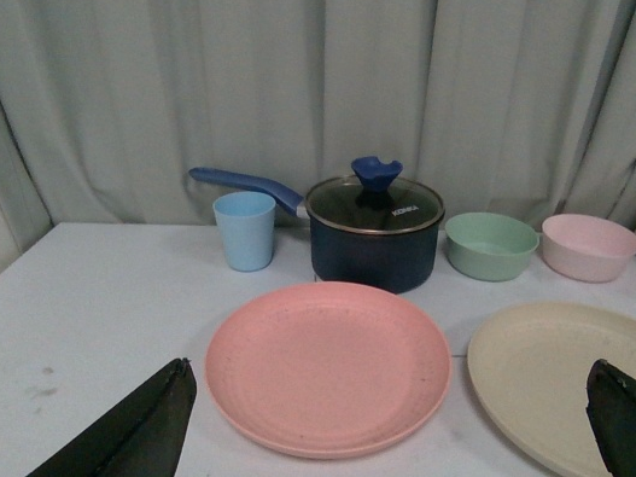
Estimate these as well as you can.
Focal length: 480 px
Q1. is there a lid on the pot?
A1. yes, a glass one

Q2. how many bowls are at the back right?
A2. two

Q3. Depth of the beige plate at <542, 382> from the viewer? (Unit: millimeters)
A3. 430 mm

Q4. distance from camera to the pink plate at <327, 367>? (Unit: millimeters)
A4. 464 mm

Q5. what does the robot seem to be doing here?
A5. Looks like it's about to handle or arrange kitchenware on a white table, though nothing is gripped yet.

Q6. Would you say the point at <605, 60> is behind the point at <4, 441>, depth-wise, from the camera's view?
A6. Yes

